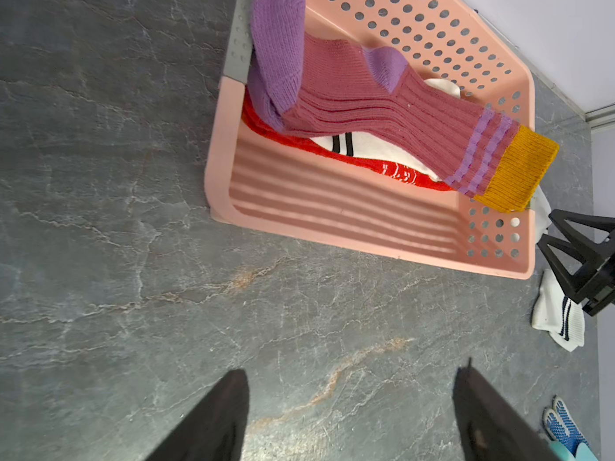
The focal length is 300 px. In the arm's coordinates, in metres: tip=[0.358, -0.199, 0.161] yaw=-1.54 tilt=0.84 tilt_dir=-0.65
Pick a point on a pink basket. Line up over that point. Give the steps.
Pink basket: at (278, 190)
Where the gripper would land: (230, 319)
Offset right in the image ~ 0.031 m
Offset up in the image ~ 0.091 m
Image right, in the arm's axes = (cos(yaw), sin(yaw)) = (cos(-1.54), sin(-1.54)) = (0.031, -1.000)
Image up, in the arm's axes = (-sin(yaw), cos(yaw)) = (1.000, 0.031)
Move = offset right * image right + offset up * image up = 0.031 * (0.031, -1.000) + 0.091 * (1.000, 0.031) = (0.092, -0.028) m
Target = tip + move = (0.358, -0.199) + (0.092, -0.028) = (0.450, -0.227) m
Distance to move = sqrt(0.092**2 + (-0.028)**2) = 0.096 m
Lined up to begin with (within 0.02 m)? 0.096 >= 0.02, so no
